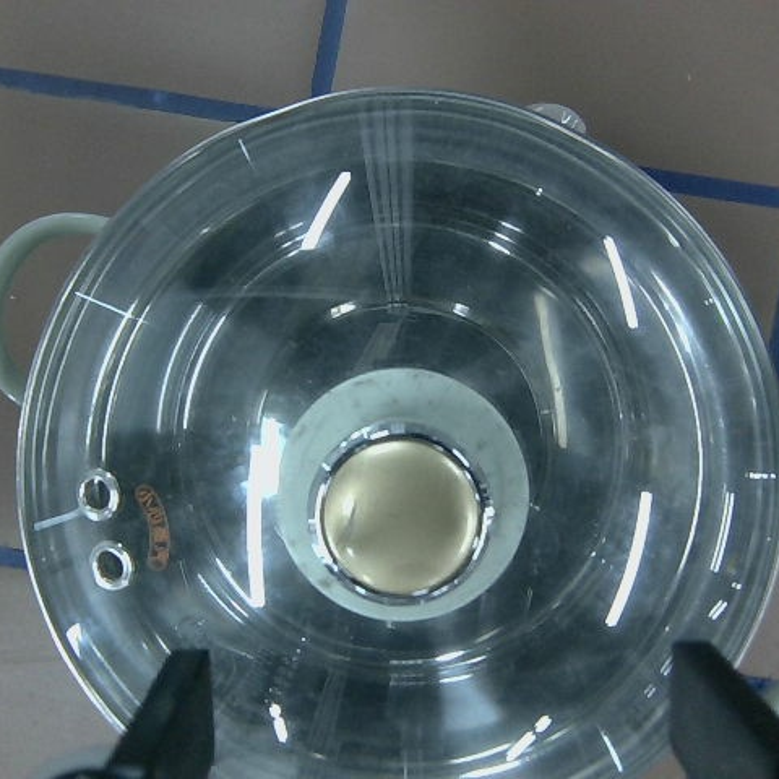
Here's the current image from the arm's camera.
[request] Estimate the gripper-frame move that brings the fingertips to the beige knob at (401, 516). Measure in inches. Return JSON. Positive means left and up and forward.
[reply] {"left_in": 0.3, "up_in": 1.0, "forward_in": 0.8}
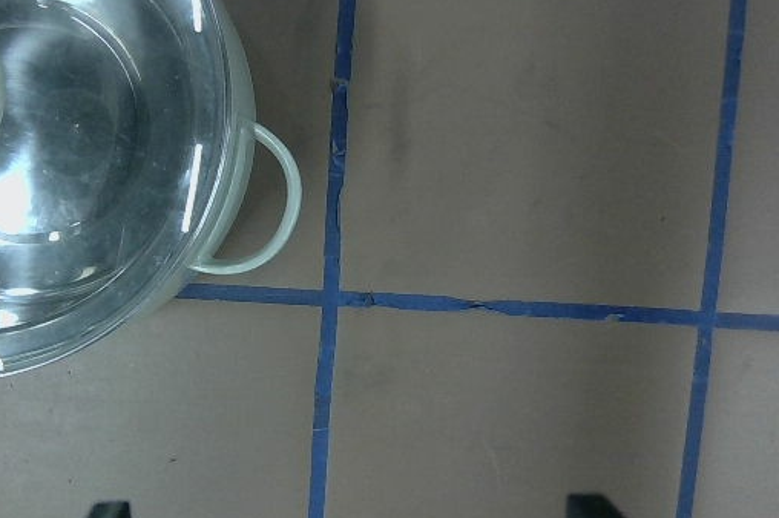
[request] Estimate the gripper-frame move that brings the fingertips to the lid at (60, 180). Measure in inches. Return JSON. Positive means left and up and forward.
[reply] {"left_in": 5.4, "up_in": 2.9, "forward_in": 9.2}
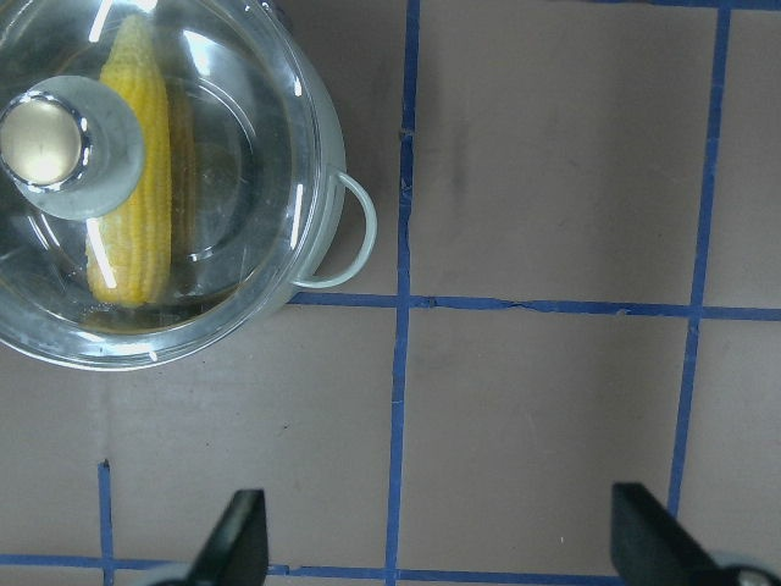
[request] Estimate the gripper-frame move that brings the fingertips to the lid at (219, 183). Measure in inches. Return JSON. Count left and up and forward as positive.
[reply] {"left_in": 5.4, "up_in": 4.3, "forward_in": 10.3}
